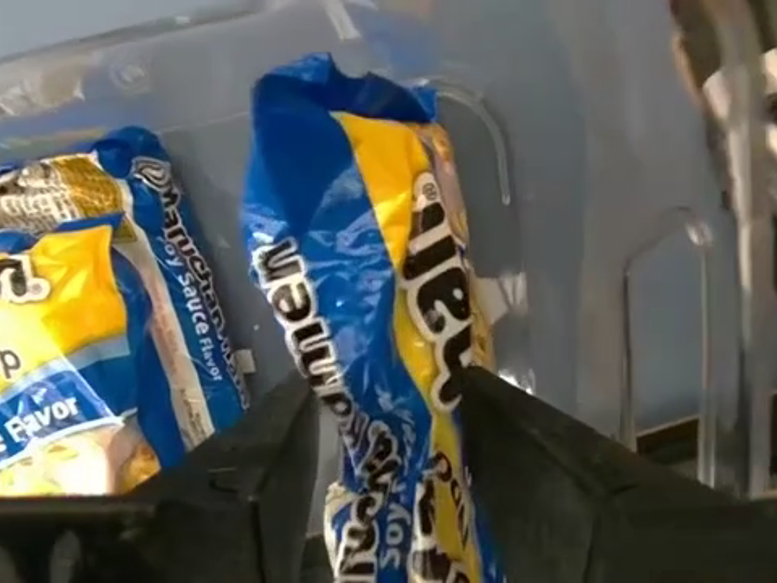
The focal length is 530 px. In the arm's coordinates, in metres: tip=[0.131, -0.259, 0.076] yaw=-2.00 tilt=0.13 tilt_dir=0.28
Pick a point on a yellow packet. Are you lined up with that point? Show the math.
Yellow packet: at (363, 308)
Where the gripper would land: (391, 387)
Offset right in the image ≈ -0.006 m
Offset up in the image ≈ 0.019 m
Image right, in the arm's axes = (cos(yaw), sin(yaw)) = (cos(-2.00), sin(-2.00)) = (-0.416, -0.909)
Image up, in the arm's axes = (-sin(yaw), cos(yaw)) = (0.909, -0.416)
Move = offset right · image right + offset up · image up = -0.006 · (-0.416, -0.909) + 0.019 · (0.909, -0.416) = (0.020, -0.002) m
Target = tip + move = (0.131, -0.259) + (0.020, -0.002) = (0.151, -0.261) m
Distance to move = √(0.020² + (-0.002)²) = 0.02010 m
Lined up (within 0.02 m)? 0.02010 ≥ 0.02, so no
